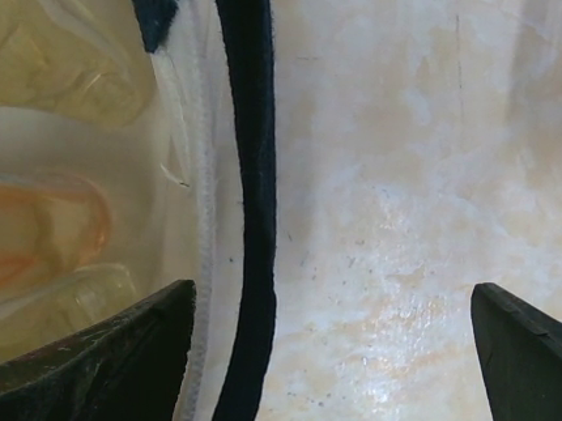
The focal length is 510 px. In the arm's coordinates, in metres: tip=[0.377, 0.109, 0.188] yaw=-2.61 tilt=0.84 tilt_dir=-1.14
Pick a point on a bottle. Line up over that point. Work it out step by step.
Bottle: pixel (9, 45)
Spot straight below the gripper: (304, 239)
Offset right in the image ≈ -0.104 m
Offset up in the image ≈ 0.075 m
Image right, in the arm's axes = (cos(yaw), sin(yaw)) = (cos(-2.61), sin(-2.61)) = (-0.862, -0.507)
Image up, in the arm's axes = (-sin(yaw), cos(yaw)) = (0.507, -0.862)
Move = offset right × image right + offset up × image up = -0.104 × (-0.862, -0.507) + 0.075 × (0.507, -0.862) = (0.128, -0.012) m
Target = tip + move = (0.377, 0.109) + (0.128, -0.012) = (0.505, 0.097) m
Length of the move = √(0.128² + (-0.012)²) = 0.129 m
Lined up already (within 0.02 m)? 0.129 ≥ 0.02, so no
